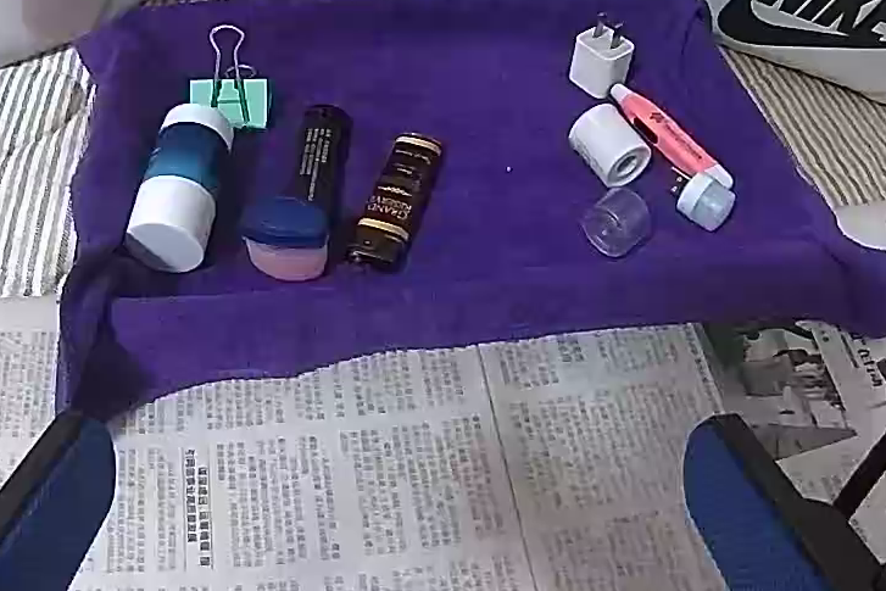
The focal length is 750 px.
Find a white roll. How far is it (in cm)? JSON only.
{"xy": [608, 148], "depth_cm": 34.4}
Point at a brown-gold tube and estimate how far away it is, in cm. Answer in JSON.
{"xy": [396, 202], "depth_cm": 33.6}
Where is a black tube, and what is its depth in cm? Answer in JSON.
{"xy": [321, 152], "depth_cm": 35.5}
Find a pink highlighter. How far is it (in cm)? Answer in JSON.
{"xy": [668, 148], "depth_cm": 36.7}
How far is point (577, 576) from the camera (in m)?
0.240
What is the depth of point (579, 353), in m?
0.304
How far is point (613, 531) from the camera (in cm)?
25.2
